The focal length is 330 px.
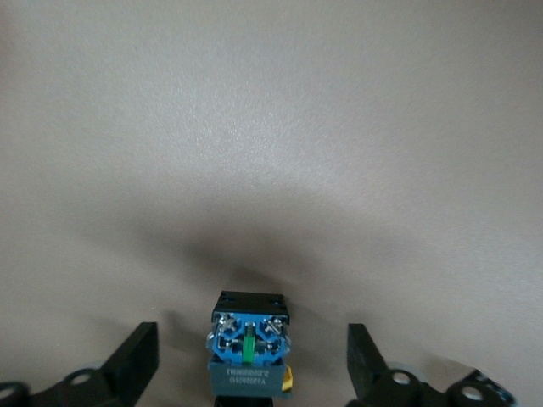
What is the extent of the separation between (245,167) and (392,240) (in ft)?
0.285

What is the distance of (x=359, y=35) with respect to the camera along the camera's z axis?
166mm

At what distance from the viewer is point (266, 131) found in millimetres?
167

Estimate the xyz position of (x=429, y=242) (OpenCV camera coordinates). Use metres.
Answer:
(0.084, 0.019, 0.176)

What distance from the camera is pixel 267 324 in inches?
5.95

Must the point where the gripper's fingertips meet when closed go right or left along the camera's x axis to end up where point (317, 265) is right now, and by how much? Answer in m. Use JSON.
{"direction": "right", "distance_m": 0.033}

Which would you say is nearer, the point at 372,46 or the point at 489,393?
the point at 489,393

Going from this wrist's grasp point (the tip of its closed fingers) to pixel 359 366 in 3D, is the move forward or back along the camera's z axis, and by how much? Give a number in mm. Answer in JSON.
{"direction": "back", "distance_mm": 35}

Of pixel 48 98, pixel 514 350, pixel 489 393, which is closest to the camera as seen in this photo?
pixel 489 393

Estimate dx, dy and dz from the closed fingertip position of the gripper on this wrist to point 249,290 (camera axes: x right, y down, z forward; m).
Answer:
(-0.003, -0.018, 0.009)

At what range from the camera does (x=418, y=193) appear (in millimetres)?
174

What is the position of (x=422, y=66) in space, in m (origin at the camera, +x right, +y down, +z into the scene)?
(0.077, -0.073, 0.169)

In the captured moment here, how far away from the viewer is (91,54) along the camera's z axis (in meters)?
0.160

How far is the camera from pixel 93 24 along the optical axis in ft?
0.522

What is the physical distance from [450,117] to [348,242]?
85 mm

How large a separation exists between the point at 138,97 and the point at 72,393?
0.128 meters

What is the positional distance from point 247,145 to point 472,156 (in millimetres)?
119

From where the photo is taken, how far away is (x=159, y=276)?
170 mm

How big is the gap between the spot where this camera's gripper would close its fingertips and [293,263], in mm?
40

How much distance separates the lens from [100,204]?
166mm

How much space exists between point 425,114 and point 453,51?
0.116 feet

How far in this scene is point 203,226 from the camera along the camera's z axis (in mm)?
169

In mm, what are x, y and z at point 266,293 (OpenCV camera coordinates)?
(-4, 46, 174)

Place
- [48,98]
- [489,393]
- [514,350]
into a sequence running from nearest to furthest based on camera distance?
[489,393], [48,98], [514,350]

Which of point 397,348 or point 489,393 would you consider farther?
point 397,348

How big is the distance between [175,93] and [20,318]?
0.140 m
